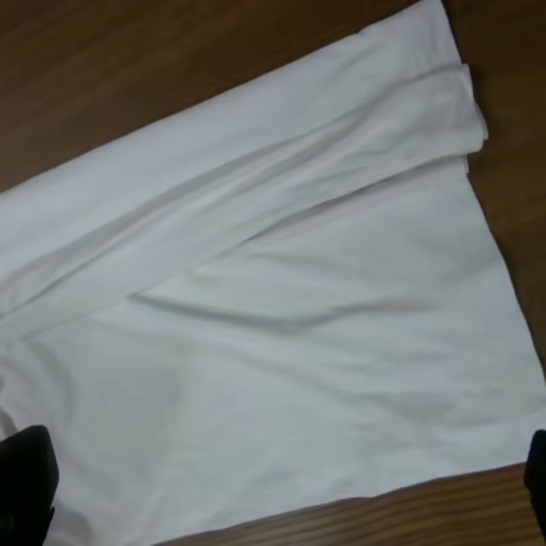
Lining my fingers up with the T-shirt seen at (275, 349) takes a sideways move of 2.2 cm to the left.
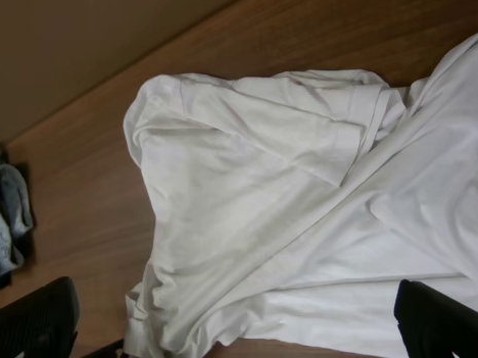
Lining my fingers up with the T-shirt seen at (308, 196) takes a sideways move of 6.2 cm to the right.
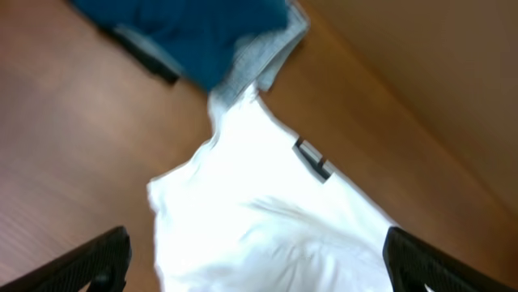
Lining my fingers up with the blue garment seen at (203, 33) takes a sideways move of 7.3 cm to the left.
